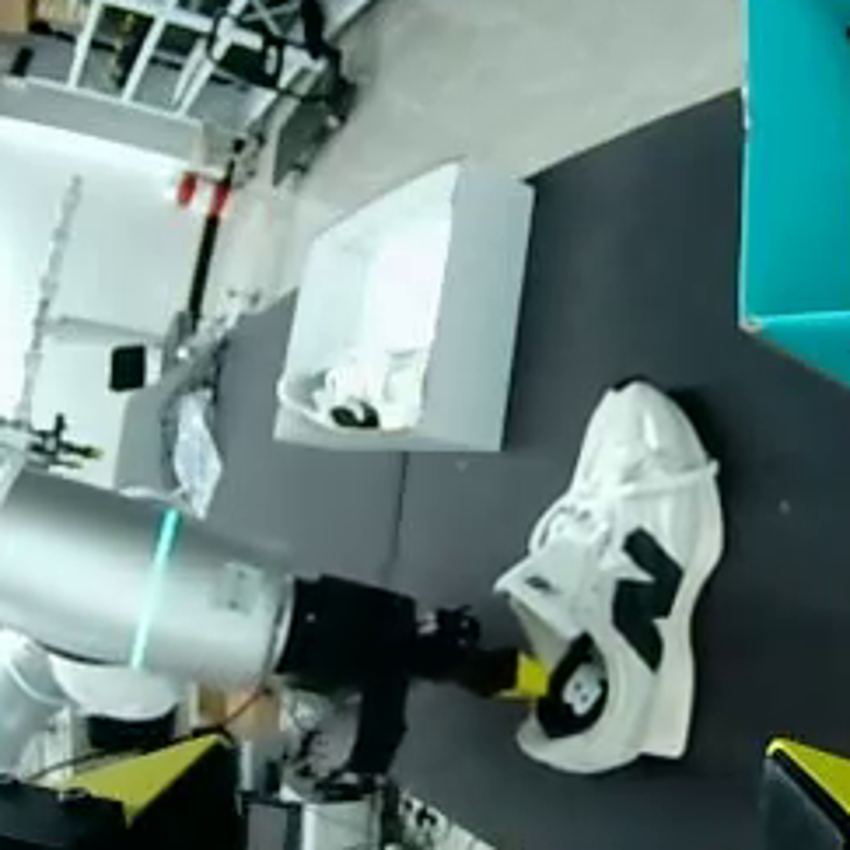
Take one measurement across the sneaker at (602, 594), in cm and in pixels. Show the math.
Actual size ≈ 28.6 cm
Endpoints: (571, 771), (641, 382)
Apparent size = √((641 - 571)² + (771 - 382)²) = 395 px
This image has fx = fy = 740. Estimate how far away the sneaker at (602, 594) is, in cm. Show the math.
Distance = focal length · actual size / apparent size = 740 · 28.6 / 395 = 53.6 cm
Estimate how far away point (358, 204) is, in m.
3.120
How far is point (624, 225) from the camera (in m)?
0.640
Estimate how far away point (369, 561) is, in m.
0.934
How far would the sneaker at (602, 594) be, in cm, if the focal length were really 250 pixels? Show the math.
Distance = focal length · actual size / apparent size = 250 · 28.6 / 395 = 18.1 cm
